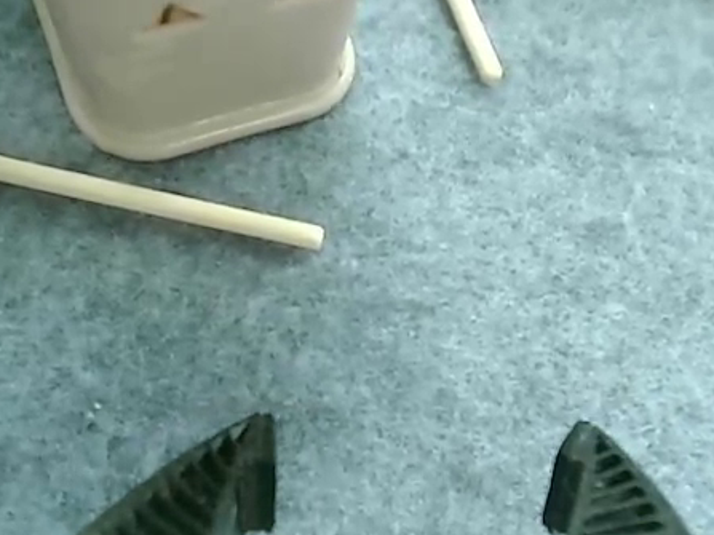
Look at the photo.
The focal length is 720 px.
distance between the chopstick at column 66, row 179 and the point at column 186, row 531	0.097m
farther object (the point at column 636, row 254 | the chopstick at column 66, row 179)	The point at column 636, row 254
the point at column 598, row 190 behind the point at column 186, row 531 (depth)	0.099m
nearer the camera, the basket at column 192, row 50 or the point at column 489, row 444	The basket at column 192, row 50
